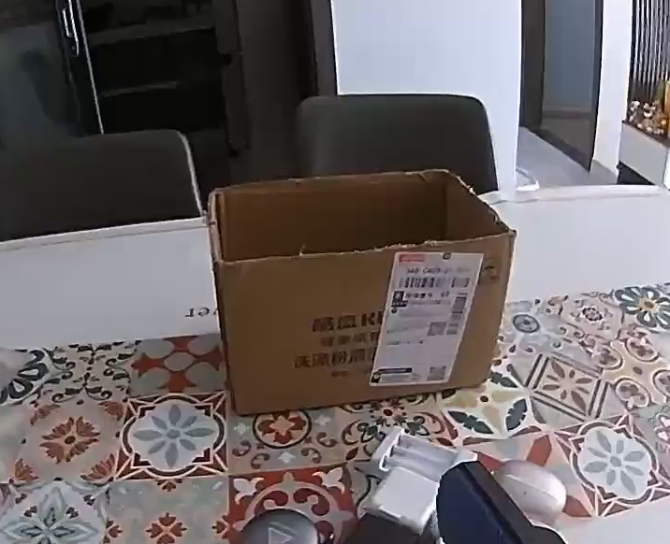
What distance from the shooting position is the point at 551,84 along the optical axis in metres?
3.773

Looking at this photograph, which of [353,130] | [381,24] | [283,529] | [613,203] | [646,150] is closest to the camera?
[283,529]

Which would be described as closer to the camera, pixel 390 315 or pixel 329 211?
pixel 390 315

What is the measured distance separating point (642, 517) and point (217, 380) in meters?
0.401

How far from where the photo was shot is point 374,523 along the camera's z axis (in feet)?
1.187

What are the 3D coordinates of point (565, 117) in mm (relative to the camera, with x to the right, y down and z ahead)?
(1722, -1110, 3865)

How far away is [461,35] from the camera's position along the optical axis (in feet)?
5.287

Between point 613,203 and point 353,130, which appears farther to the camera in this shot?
point 353,130

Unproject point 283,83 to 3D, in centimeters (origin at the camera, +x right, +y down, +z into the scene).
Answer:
(-14.9, -60.9, 179.1)

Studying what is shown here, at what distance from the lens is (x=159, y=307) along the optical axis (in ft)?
2.075

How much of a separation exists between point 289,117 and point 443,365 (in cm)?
150.3

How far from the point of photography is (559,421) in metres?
0.479

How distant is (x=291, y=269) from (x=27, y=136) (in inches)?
61.70

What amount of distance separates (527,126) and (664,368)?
3.686m

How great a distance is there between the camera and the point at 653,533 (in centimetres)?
36.9

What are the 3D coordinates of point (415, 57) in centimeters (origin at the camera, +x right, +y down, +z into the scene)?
(25.9, -62.8, 161.9)

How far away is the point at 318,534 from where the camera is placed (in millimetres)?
360

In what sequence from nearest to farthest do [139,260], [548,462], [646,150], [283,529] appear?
1. [283,529]
2. [548,462]
3. [139,260]
4. [646,150]

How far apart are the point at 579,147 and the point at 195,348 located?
3.484m

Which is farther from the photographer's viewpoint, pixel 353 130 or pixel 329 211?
pixel 353 130

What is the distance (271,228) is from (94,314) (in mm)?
246

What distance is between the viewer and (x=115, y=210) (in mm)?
855

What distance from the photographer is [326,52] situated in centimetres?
155.8
